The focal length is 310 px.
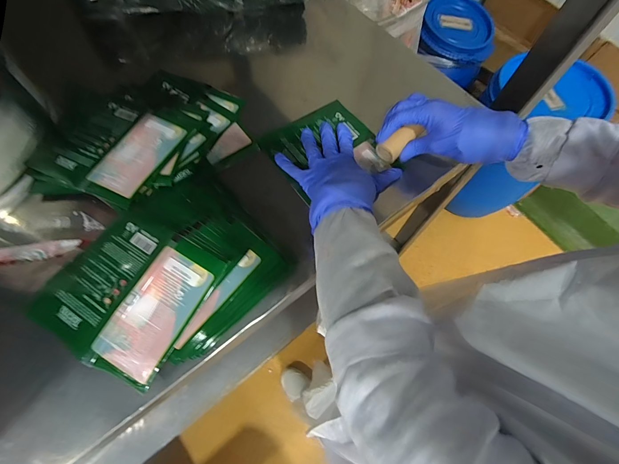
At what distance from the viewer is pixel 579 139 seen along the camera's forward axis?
307mm

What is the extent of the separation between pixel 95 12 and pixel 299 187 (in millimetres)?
469

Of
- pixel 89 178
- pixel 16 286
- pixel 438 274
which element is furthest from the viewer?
pixel 438 274

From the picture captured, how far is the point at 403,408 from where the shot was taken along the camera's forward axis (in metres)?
0.18

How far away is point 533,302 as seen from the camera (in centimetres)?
18.9

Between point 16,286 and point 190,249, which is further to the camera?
point 16,286

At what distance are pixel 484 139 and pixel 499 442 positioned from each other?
29.2 centimetres

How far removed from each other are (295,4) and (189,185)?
0.40 metres

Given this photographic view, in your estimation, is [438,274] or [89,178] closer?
[89,178]

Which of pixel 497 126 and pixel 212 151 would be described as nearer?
pixel 497 126

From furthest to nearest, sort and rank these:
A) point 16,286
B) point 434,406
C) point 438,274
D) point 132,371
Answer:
point 438,274 → point 16,286 → point 132,371 → point 434,406

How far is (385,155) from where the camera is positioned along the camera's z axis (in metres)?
0.40

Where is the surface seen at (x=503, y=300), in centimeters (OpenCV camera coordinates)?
(13.0, 4.6, 20.9)

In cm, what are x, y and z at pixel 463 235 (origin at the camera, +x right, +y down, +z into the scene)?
(68.3, 1.7, 138.0)

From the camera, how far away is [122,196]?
0.35 metres

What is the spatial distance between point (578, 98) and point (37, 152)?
1.28 m

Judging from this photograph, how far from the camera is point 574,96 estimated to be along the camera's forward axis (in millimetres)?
918

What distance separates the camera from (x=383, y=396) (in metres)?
0.19

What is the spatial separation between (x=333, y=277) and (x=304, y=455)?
103.0 cm

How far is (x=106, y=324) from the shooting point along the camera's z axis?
0.29 m

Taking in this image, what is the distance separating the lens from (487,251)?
4.456 ft

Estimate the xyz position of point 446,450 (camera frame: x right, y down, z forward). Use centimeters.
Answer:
(6.7, 10.7, 15.2)

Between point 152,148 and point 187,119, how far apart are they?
0.07m
